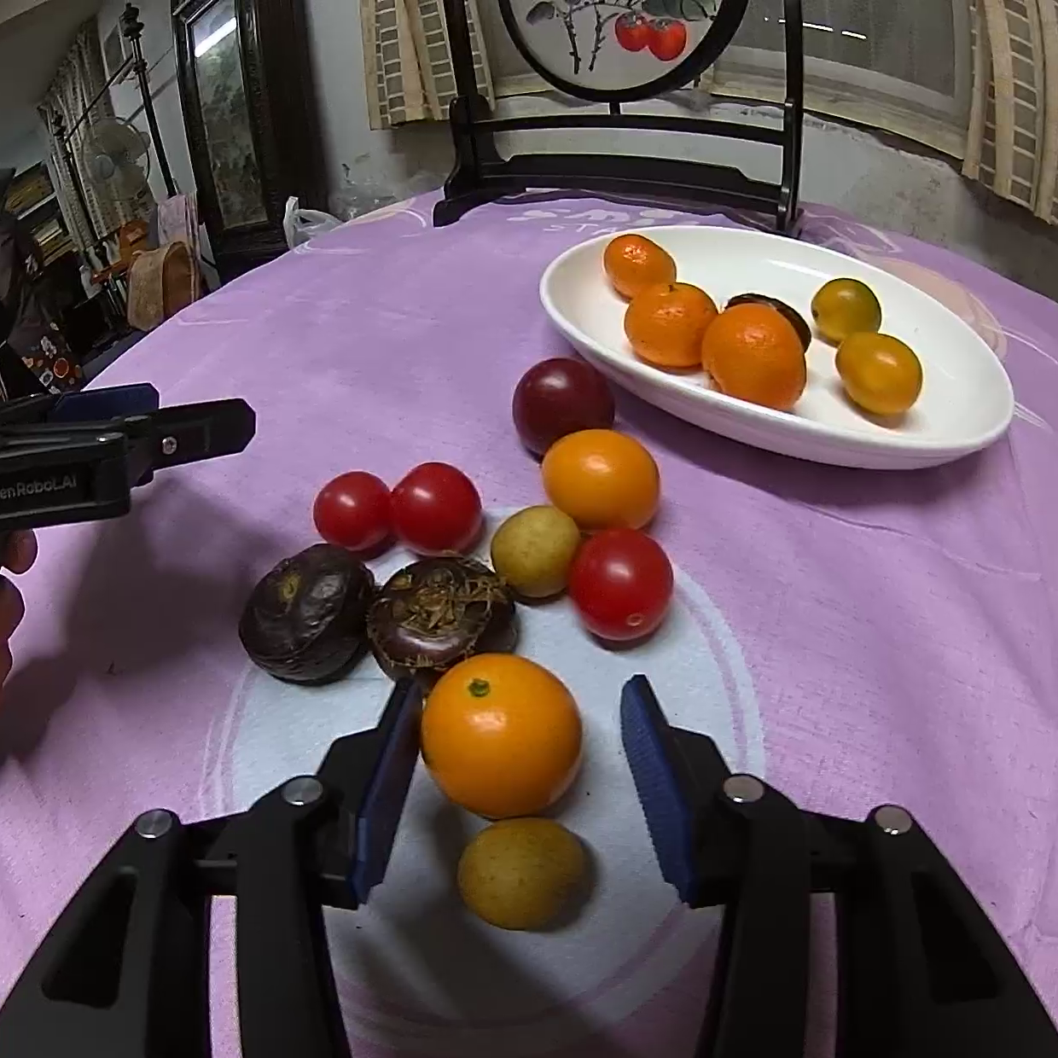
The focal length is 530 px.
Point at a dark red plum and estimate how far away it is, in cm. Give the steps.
Position in the image: (562, 404)
Endpoints: (514, 424), (605, 380)
Size in pixels = √((605 - 514)² + (424 - 380)²) = 101 px
Physical size ≈ 3.7 cm
Depth = focal length · physical size / size in pixels = 530 · 3.7 / 101 = 19.4 cm
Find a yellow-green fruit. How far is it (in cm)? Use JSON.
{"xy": [521, 873], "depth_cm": 9.0}
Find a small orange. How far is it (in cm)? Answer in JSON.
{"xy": [502, 747], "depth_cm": 9.9}
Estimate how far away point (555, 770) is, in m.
0.102
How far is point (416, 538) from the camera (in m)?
0.163
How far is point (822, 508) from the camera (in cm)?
17.0
